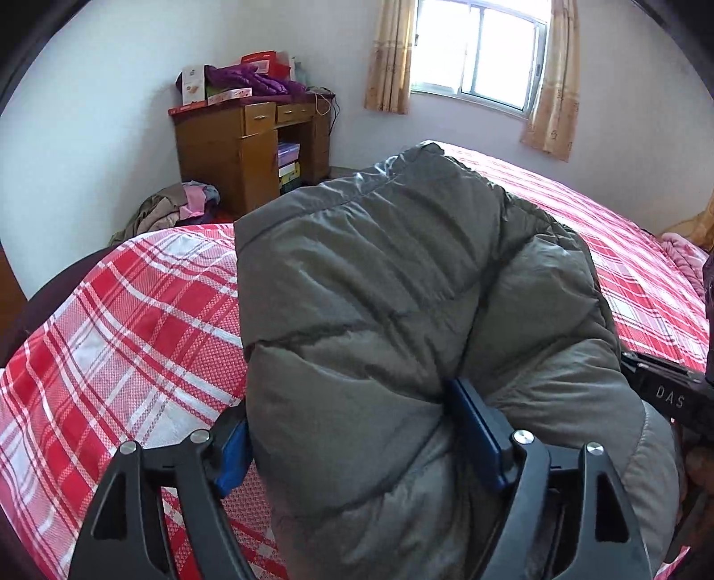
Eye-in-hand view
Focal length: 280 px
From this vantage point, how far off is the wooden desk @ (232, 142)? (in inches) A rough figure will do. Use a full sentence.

Relative to the camera, the wooden desk @ (232, 142) sits at a depth of 42 in.

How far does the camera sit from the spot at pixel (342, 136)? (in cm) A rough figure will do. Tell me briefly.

The depth of the spot at pixel (342, 136) is 192 cm.

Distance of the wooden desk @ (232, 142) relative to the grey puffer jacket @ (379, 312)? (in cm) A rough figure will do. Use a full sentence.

The vector from the grey puffer jacket @ (379, 312) to the wooden desk @ (232, 142) has a length of 141 cm.

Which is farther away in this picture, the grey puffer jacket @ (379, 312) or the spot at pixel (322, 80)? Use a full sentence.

Between the spot at pixel (322, 80) and the grey puffer jacket @ (379, 312), the one that lies farther from the camera is the spot at pixel (322, 80).

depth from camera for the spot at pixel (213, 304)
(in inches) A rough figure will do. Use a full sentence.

The spot at pixel (213, 304) is at a depth of 7 in.

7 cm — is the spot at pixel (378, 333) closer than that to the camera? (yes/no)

no

